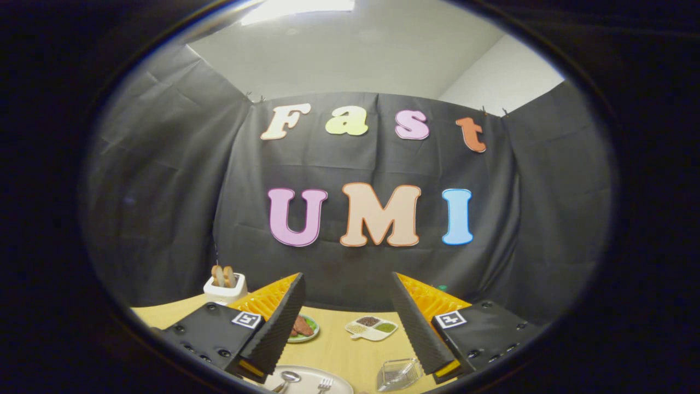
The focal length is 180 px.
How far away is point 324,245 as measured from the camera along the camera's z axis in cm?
75.0

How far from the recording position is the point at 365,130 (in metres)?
0.834

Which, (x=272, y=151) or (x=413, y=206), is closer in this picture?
(x=413, y=206)

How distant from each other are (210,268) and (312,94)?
4.553ft

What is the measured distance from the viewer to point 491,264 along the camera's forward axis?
62.9 centimetres

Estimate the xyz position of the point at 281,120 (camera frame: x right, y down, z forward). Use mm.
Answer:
(-424, -574, 900)

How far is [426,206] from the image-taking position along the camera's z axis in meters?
0.741

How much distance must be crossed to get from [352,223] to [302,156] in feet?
1.480

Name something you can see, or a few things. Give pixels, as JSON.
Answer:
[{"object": "fork", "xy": [325, 384]}, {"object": "white plate", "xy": [306, 375]}, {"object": "wire cutlery holder", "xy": [398, 373]}]

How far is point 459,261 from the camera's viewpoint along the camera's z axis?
66.7 centimetres

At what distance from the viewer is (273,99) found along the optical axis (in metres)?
0.957

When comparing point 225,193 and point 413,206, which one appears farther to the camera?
point 225,193

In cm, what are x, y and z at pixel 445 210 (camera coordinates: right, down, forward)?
(41.5, 3.5, 72.6)

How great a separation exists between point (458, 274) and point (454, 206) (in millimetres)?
366

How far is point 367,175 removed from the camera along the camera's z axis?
2.594 feet

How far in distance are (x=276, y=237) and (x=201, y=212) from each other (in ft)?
1.649

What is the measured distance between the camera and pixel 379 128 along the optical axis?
2.733 ft
